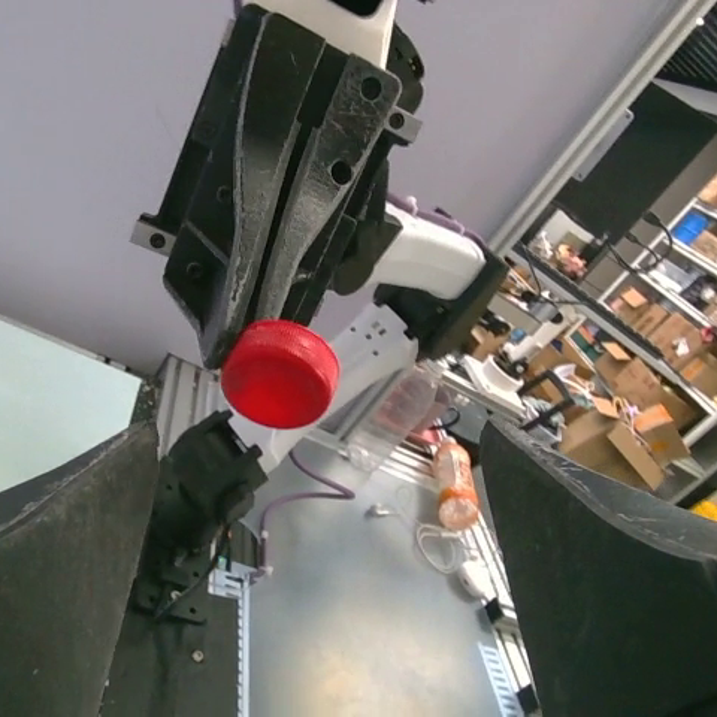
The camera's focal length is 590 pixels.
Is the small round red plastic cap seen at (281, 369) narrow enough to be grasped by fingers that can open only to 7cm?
yes

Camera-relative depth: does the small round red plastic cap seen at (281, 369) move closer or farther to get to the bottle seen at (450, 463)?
farther

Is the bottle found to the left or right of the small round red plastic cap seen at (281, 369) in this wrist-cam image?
right

